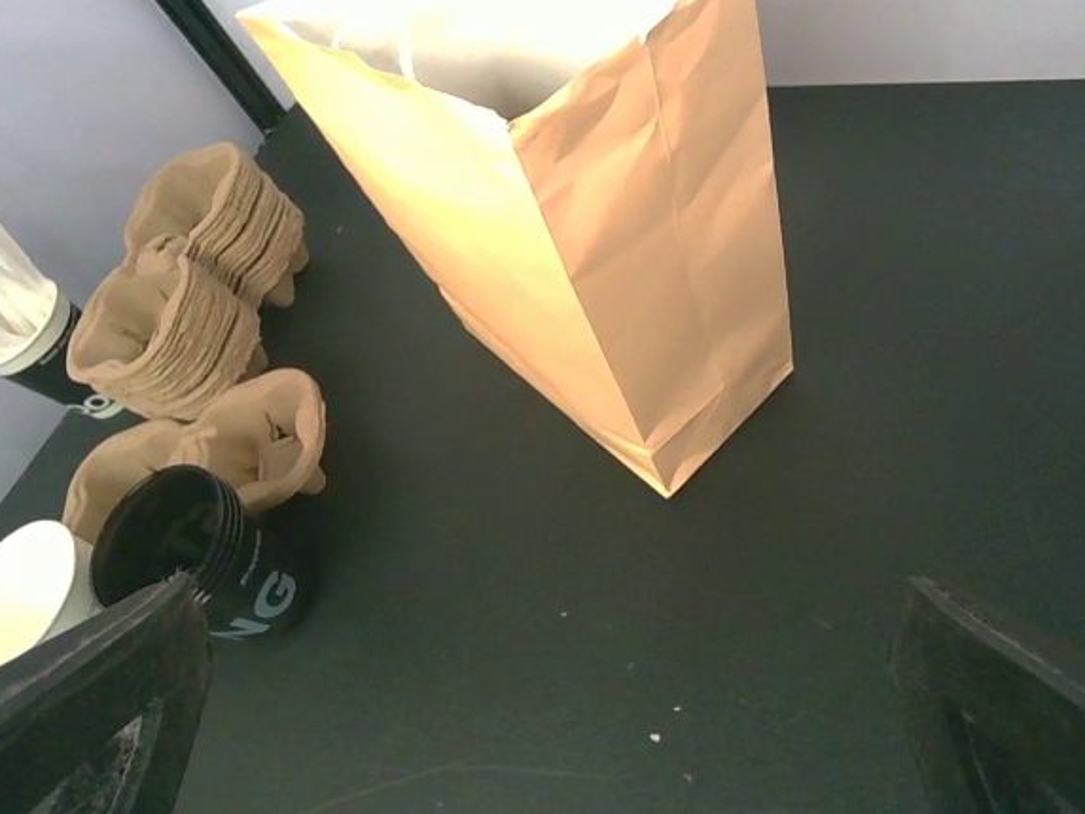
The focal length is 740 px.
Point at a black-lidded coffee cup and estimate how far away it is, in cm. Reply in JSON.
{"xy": [180, 521], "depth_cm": 45.0}
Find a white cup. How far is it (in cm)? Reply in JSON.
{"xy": [25, 595], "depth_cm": 41.7}
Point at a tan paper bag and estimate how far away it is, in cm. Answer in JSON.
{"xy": [597, 228], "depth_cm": 26.9}
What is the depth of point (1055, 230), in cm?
43.4
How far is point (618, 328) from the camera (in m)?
0.310
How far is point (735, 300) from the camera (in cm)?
35.5
